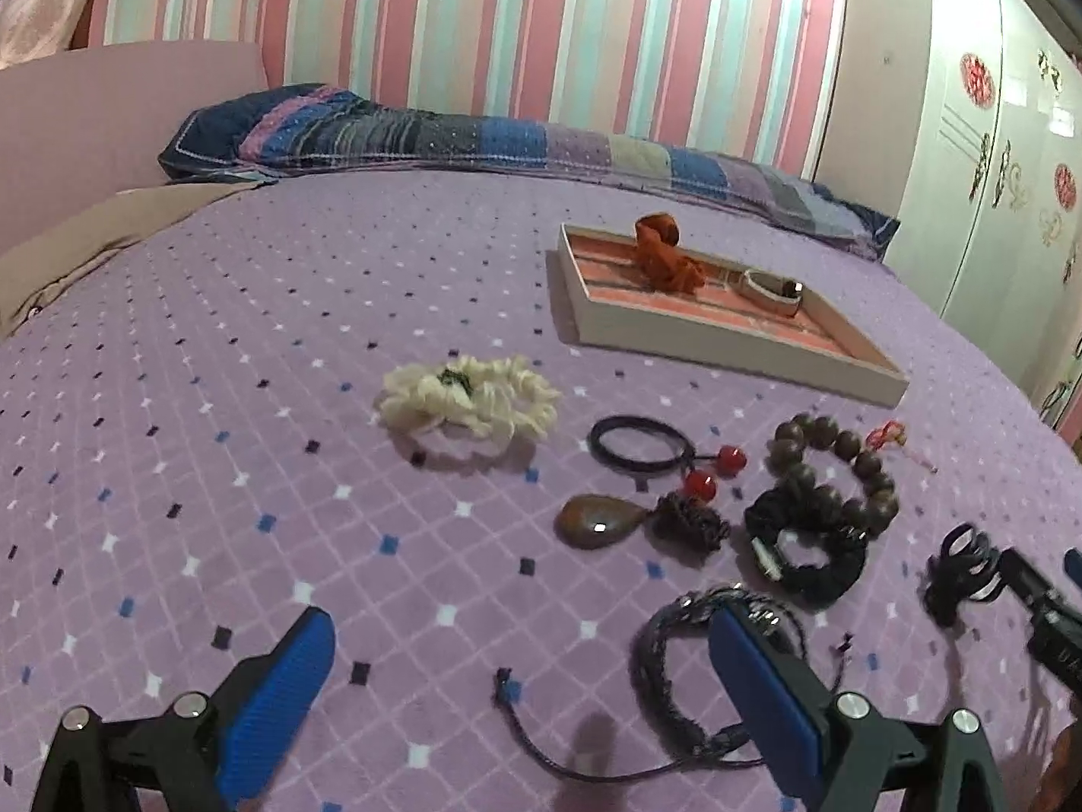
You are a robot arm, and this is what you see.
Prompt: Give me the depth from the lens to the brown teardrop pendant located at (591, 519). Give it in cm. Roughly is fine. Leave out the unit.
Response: 19

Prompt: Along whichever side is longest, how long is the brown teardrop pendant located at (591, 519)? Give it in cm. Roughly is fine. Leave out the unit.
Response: 4

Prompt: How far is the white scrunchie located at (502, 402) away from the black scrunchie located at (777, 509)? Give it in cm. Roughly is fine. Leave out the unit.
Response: 13

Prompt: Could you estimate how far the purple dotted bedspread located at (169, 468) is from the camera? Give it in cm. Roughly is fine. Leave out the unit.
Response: 18

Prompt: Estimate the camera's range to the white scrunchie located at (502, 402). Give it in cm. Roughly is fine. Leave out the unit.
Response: 19

